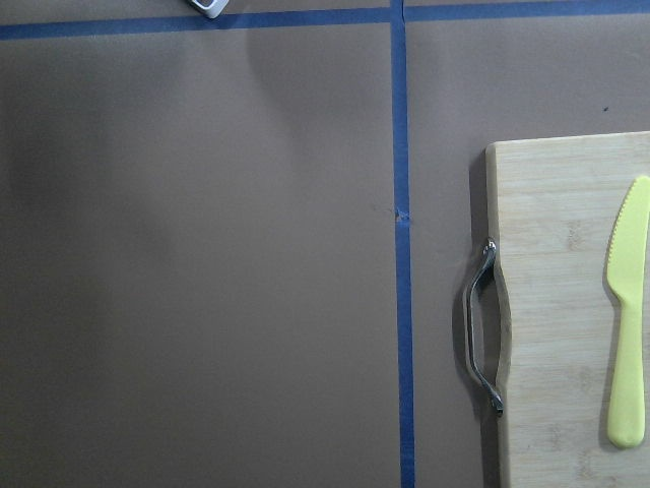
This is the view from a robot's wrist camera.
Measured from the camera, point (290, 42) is 0.316 m away.
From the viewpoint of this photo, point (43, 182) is 0.322 m away.
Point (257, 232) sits 0.321 m from the camera.
